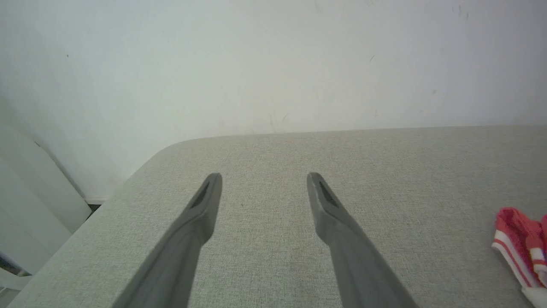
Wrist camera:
At what distance from the camera does pixel 250,208 appear?
Options: 3.0 inches | 5.5 inches | 10.1 inches
10.1 inches
Checking: how far is pixel 310,229 from pixel 58,15?
Options: 14.5 inches | 7.2 inches | 29.5 inches | 59.8 inches
29.5 inches
From this vantage point, how far off is pixel 341,38?
Options: 17.9 inches | 10.3 inches
17.9 inches
Let me know the depth of pixel 58,15.
Options: 19.0 inches | 13.3 inches
19.0 inches
I want to know how far pixel 310,229 is from the camera.
Options: 8.7 inches | 19.7 inches | 13.1 inches
8.7 inches
What's the z-distance of pixel 386,60 from the camera?
Options: 18.5 inches | 26.9 inches | 39.2 inches
18.5 inches
Depth reading at pixel 89,152?
Options: 29.3 inches | 13.7 inches | 9.3 inches | 20.0 inches
29.3 inches
Measure the straight-line distance from pixel 341,38 to pixel 89,152.
Options: 24.0 inches | 78.1 inches | 35.6 inches | 52.7 inches
35.6 inches
